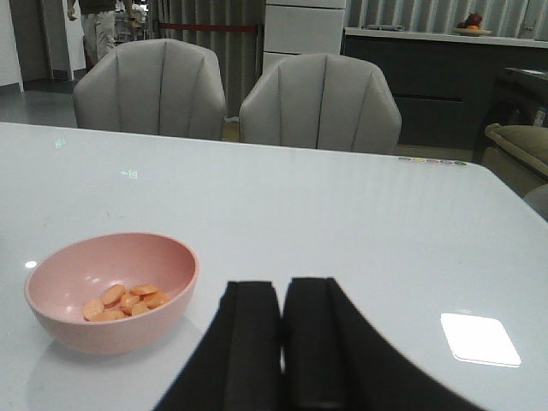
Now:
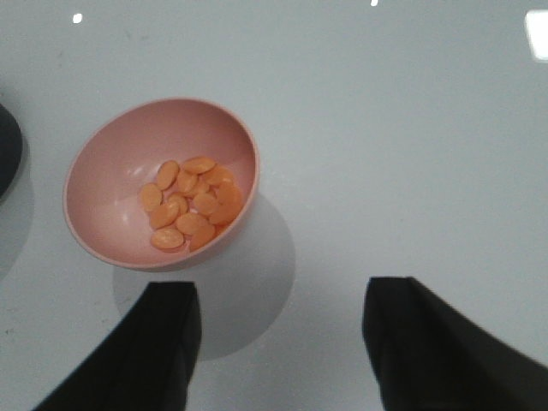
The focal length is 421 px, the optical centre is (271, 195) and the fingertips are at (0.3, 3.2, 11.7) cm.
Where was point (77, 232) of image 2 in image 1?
[31, 300]
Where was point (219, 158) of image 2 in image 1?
[161, 286]
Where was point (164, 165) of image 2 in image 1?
[113, 287]
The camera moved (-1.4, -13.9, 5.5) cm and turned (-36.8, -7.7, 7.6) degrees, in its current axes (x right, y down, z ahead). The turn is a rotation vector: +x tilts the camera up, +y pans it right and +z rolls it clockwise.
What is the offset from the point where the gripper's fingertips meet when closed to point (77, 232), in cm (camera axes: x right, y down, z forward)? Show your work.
Same point in image 1: (31, 300)
Lens distortion: small
With the camera's turn undone = (31, 300) rotated by (36.8, 7.7, -7.6) degrees = (93, 48)
Disparity in y = 48 - 232 = -184 px
Pixels from centre = 48 - 195 = -147 px
Depth = (focal length · move down - pixels from centre · move ahead) / disparity = (421 · (-13.9) - (-147) · 5.5) / (-184) = (-5851.9 - (-808.5)) / (-184) = -5043.4 / (-184) = 27.4 cm
Right of the camera = (x - centre x) · depth / focal length = (77 - 271) · 27.4 / 421 = -12.6 cm
Down from the camera = (y - centre y) · depth / focal length = (232 - 195) · 27.4 / 421 = 2.4 cm
From the fingertips = (right, down, depth) - fingertips = (-12.6, 2.4, 27.4) - (0.3, 3.2, 11.7) = (-12.9, -0.8, 15.7) cm
Between the fingers? no
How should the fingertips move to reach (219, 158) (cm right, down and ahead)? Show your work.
Same point in image 1: (161, 286)
Lens distortion: small
With the camera's turn undone = (161, 286) rotated by (36.8, 7.7, -7.6) degrees = (211, 15)
Disparity in y = 15 - 158 = -143 px
Pixels from centre = 15 - 195 = -180 px
Depth = (focal length · move down - pixels from centre · move ahead) / disparity = (421 · (-13.9) - (-180) · 5.5) / (-143) = (-5851.9 - (-990)) / (-143) = -4861.9 / (-143) = 34.0 cm
Right of the camera = (x - centre x) · depth / focal length = (219 - 271) · 34.0 / 421 = -4.2 cm
Down from the camera = (y - centre y) · depth / focal length = (158 - 195) · 34.0 / 421 = -3.0 cm
From the fingertips = (right, down, depth) - fingertips = (-4.2, -3.0, 34.0) - (0.3, 3.2, 11.7) = (-4.5, -6.2, 22.3) cm
Between the fingers? no
